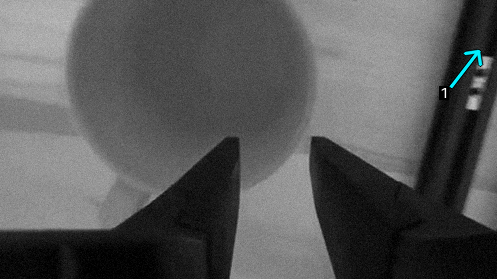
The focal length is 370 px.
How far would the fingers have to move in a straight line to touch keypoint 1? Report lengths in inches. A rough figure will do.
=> 6 inches
